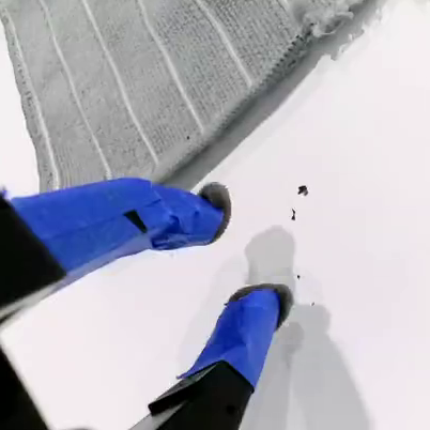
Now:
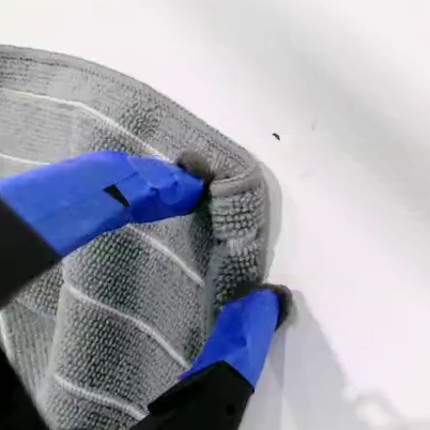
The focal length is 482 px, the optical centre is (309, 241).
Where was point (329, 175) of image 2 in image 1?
out of view
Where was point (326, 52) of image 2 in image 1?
out of view
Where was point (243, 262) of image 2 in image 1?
out of view
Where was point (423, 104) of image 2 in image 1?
out of view
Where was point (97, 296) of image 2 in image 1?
out of view
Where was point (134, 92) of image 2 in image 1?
out of view
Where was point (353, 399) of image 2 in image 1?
out of view
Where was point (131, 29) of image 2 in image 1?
out of view
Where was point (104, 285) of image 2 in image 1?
out of view
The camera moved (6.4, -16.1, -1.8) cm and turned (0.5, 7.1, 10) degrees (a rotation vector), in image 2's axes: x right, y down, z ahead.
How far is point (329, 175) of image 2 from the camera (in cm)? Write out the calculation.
In image 1: out of view, so can't triangulate
Depth by eye ~ 13.9 cm
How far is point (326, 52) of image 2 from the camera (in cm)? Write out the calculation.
In image 1: out of view, so can't triangulate
Depth by eye ~ 13.7 cm
